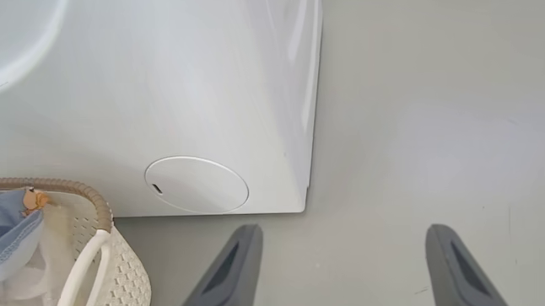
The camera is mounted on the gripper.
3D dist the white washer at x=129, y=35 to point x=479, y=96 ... 45 centimetres
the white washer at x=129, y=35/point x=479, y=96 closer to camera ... the white washer at x=129, y=35
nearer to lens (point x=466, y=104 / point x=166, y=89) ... point x=166, y=89
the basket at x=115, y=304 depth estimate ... 37 centimetres
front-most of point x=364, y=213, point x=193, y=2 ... point x=193, y=2
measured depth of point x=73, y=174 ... 45 centimetres
